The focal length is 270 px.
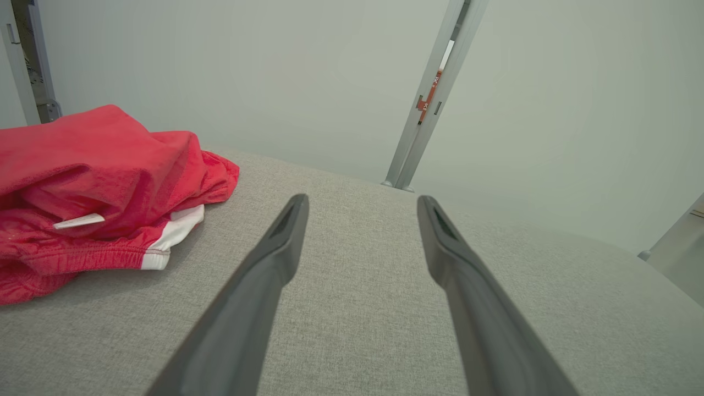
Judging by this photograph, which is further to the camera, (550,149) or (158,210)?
(550,149)

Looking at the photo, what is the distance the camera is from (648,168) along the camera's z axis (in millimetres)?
757

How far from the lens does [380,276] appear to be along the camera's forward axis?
11.22 inches

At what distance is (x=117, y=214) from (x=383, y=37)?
0.623 metres

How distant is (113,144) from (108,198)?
0.058 m

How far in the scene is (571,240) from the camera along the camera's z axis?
51.1 centimetres

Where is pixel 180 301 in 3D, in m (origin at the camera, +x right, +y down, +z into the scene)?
(-0.138, 0.090, 0.212)

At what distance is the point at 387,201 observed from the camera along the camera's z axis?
438mm

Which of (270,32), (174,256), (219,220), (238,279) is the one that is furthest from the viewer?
(270,32)

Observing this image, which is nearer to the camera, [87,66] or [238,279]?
[238,279]

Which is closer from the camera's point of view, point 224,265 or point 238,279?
point 238,279

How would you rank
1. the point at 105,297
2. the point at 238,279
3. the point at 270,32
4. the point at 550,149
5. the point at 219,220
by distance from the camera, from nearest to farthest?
the point at 238,279 → the point at 105,297 → the point at 219,220 → the point at 270,32 → the point at 550,149

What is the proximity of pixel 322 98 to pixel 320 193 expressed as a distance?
14.93 inches

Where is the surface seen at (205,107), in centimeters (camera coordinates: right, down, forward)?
(-38.8, -22.1, 70.9)

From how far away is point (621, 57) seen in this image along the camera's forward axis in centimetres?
62.0

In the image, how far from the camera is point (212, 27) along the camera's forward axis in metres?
0.616

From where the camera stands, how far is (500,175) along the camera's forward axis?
78.3 cm

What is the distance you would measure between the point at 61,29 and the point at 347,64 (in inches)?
28.43

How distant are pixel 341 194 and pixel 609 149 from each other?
0.823m

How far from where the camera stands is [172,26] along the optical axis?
2.022 ft

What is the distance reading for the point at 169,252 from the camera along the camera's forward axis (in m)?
0.221

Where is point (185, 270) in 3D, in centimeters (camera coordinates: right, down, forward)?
(-14.7, 7.2, 23.4)

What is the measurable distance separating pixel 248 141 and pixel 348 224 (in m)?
0.528
